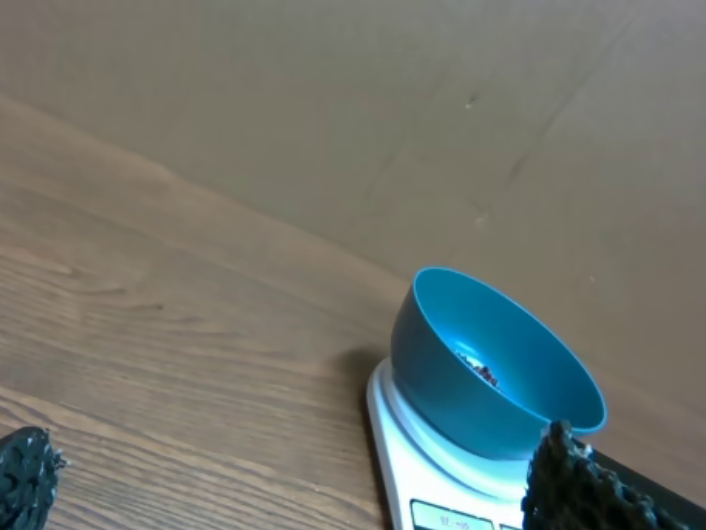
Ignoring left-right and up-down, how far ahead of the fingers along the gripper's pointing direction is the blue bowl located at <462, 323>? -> About 32.1 cm.
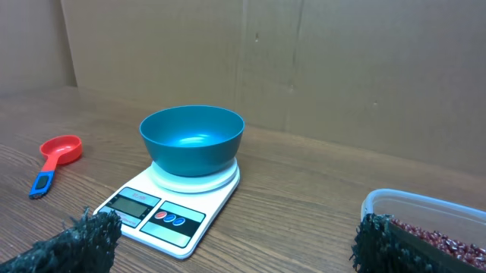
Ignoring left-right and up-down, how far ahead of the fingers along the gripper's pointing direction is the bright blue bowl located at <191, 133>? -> About 36.4 cm.
